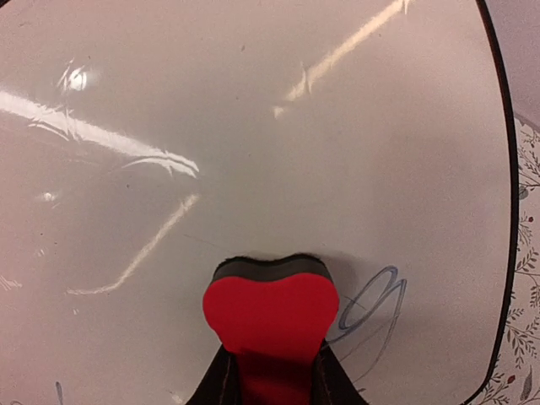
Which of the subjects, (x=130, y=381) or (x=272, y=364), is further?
(x=130, y=381)

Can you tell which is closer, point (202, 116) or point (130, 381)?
point (202, 116)

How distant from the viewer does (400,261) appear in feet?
0.316

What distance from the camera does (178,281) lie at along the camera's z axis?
0.091 meters

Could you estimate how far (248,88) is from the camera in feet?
0.256

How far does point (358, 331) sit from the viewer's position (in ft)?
0.335

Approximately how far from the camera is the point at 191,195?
0.276ft

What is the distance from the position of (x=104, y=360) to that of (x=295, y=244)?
3.91 inches

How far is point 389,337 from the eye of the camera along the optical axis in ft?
0.345

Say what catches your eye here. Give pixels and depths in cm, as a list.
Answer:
- whiteboard (254,126): 8.1 cm
- looped pen stroke (375,302): 10.0 cm
- eraser (270,308): 7.7 cm

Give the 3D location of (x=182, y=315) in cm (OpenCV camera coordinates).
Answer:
(-3.2, 4.1, 9.4)

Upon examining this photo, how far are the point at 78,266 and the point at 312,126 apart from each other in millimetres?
94

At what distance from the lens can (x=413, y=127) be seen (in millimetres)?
85

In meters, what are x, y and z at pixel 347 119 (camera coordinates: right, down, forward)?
(0.023, -0.025, 0.083)

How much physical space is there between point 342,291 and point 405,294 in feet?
0.091

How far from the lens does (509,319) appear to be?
0.115 meters

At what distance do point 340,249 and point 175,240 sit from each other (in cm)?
5.4
